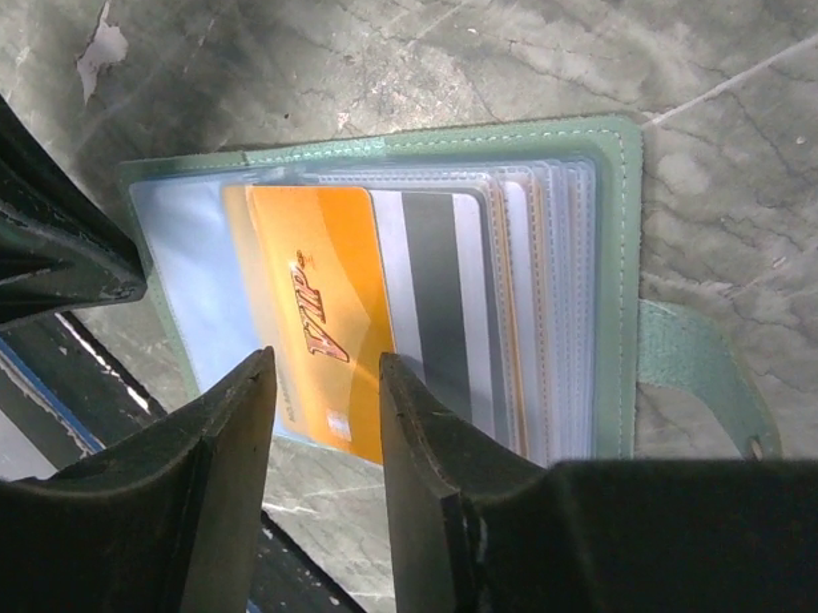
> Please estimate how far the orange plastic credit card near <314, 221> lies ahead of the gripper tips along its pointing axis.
4.0 cm
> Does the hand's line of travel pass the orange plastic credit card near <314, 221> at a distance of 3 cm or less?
yes
